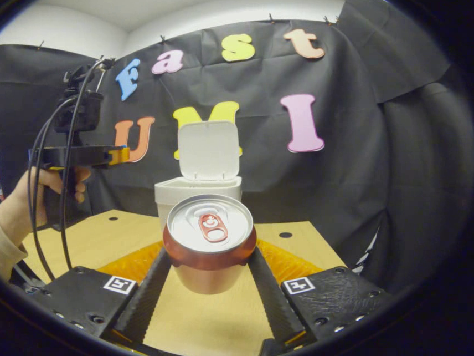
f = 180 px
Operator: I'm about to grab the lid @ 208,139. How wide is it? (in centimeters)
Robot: Approx. 18.4 cm
